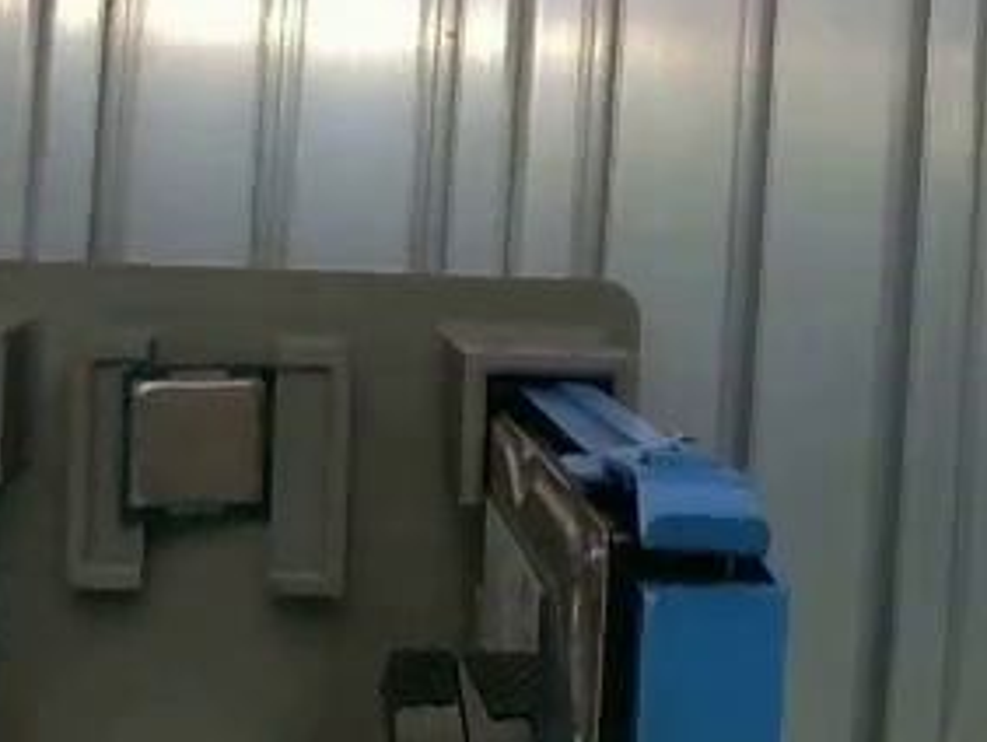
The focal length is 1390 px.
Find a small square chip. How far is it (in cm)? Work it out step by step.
Pixel: (197, 446)
Opposite edges: (196, 372), (196, 516)
Apparent span = 516 - 372 = 144 px
True span ≈ 3.4 cm
Depth = focal length · true span / apparent span = 1390 · 3.4 / 144 = 32.8 cm
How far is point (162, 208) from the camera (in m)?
0.345
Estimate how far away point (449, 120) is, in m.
0.350
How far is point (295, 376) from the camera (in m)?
0.330
